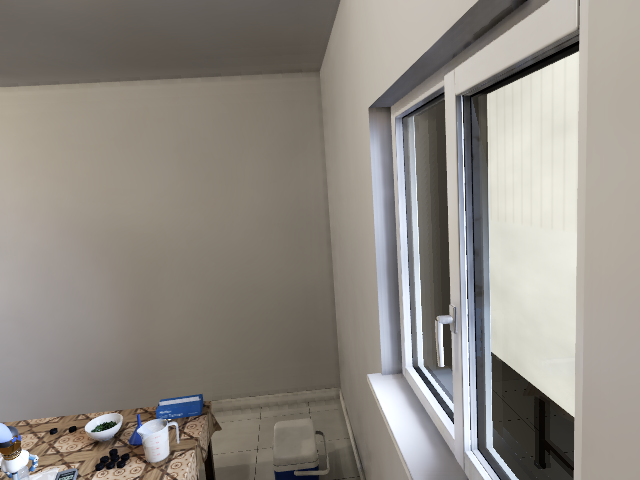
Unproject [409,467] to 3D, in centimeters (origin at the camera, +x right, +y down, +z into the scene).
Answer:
(24.9, 63.2, 113.6)

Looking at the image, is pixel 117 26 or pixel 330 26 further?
pixel 330 26

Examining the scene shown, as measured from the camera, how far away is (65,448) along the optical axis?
1978 mm

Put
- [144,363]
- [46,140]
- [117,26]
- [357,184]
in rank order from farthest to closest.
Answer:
[144,363] > [46,140] > [117,26] > [357,184]

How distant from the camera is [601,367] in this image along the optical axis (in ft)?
1.49

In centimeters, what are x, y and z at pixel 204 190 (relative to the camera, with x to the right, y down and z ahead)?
(-90.9, -39.0, 321.9)

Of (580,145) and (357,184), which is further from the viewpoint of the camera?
(357,184)

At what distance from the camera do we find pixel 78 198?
3149 mm

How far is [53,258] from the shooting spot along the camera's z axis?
125.55 inches

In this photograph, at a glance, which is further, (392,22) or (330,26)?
(330,26)

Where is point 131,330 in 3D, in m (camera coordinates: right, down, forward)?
(-1.525, 0.732, 3.309)

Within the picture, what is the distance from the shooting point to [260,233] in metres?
3.30

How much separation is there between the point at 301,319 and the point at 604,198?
309.9cm

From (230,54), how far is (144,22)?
2.154 feet

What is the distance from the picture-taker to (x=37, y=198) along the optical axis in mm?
3124

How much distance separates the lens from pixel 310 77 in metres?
3.18

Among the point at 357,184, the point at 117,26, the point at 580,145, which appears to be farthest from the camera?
the point at 117,26

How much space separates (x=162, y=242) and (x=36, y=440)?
5.090 feet

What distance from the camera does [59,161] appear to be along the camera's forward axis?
122.21 inches

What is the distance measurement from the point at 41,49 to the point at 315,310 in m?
2.53

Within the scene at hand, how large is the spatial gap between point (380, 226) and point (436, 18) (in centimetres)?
86.9

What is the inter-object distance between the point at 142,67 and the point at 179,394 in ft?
8.33

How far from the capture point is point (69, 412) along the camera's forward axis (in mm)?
3351
